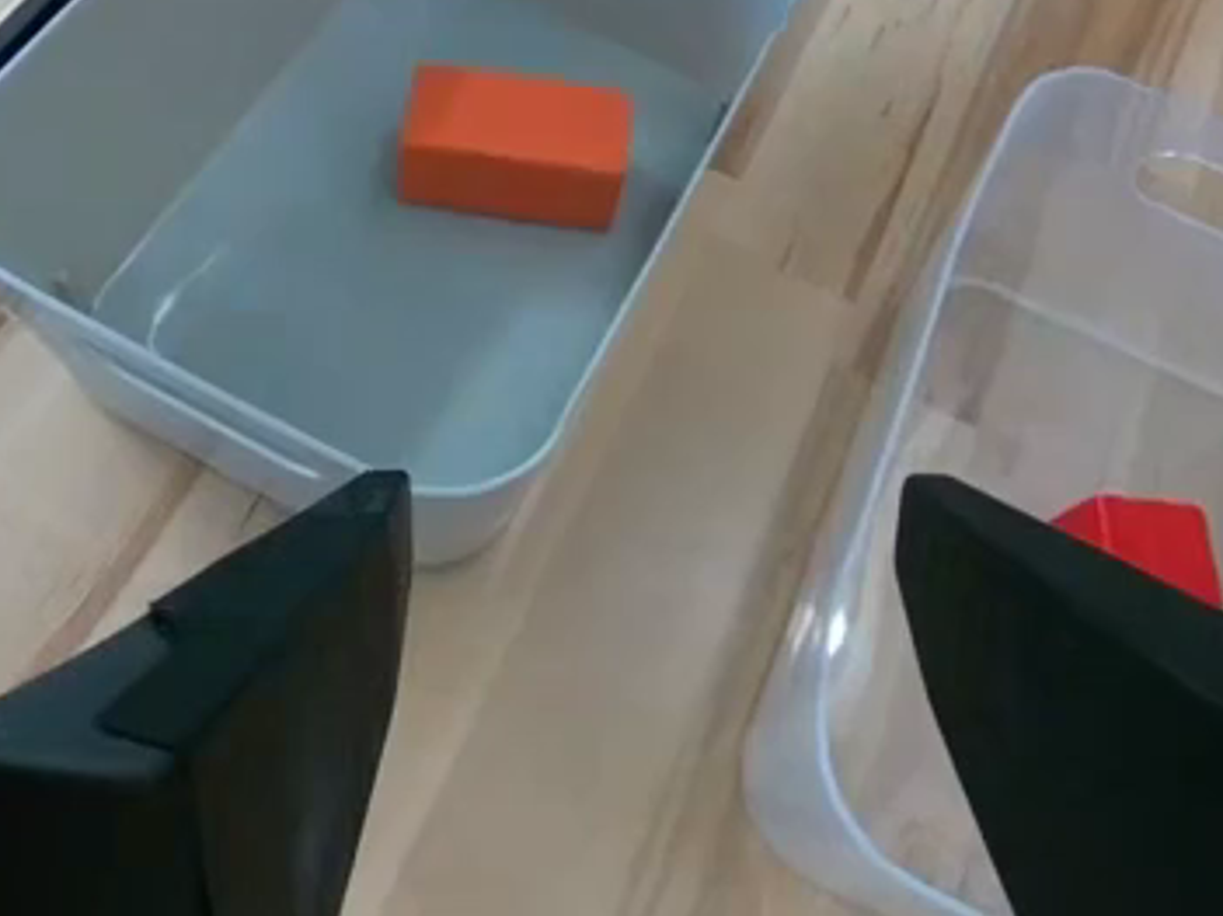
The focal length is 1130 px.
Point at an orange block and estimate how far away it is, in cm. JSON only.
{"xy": [513, 137], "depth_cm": 30.5}
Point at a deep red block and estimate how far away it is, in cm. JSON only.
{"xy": [1148, 531], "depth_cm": 27.6}
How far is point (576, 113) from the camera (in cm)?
31.1
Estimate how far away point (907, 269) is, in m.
0.343
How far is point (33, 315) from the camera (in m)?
0.227
